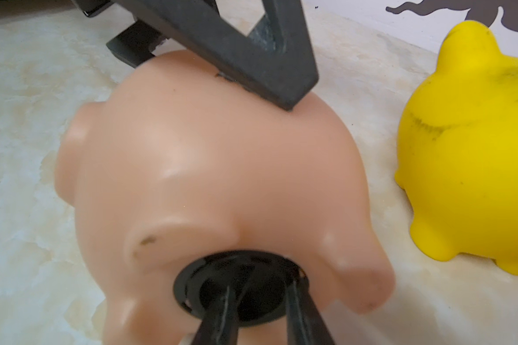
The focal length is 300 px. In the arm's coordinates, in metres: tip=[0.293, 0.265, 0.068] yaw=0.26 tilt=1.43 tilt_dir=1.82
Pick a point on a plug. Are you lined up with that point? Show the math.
Plug: at (187, 284)
Spot straight below the gripper: (262, 305)
Error right in the picture: about -0.023 m
Error up in the picture: about -0.003 m
Picture right, in the arm's axes = (cos(yaw), sin(yaw)) = (cos(0.26), sin(0.26)) = (0.966, 0.257)
Picture up, in the arm's axes = (-sin(yaw), cos(yaw)) = (-0.257, 0.966)
Move = error right * picture right + error up * picture up = -0.023 * (0.966, 0.257) + (-0.003) * (-0.257, 0.966) = (-0.021, -0.009) m
Goal = tip + move = (0.293, 0.265) + (-0.021, -0.009) = (0.272, 0.256) m
Distance to move = sqrt((-0.021)^2 + (-0.009)^2) = 0.023 m
Lined up (within 0.02 m)? 0.023 >= 0.02, so no
